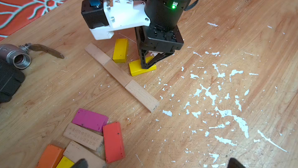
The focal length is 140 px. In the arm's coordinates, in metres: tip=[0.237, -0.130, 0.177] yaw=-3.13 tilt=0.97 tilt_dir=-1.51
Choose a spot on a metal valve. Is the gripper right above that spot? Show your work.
Metal valve: pixel (13, 56)
Spot straight below the gripper: (164, 166)
Gap right in the picture ≈ -0.332 m
Gap up in the picture ≈ 0.205 m
Picture right, in the arm's axes = (cos(yaw), sin(yaw)) = (cos(-3.13), sin(-3.13)) = (-1.000, -0.012)
Picture up, in the arm's axes = (-sin(yaw), cos(yaw)) = (0.012, -1.000)
Move = gap right × picture right + gap up × picture up = -0.332 × (-1.000, -0.012) + 0.205 × (0.012, -1.000) = (0.334, -0.201) m
Target = tip + move = (0.237, -0.130) + (0.334, -0.201) = (0.571, -0.331) m
Distance to move = √(0.334² + (-0.201)²) = 0.390 m
Lined up (within 0.02 m)? 0.390 ≥ 0.02, so no
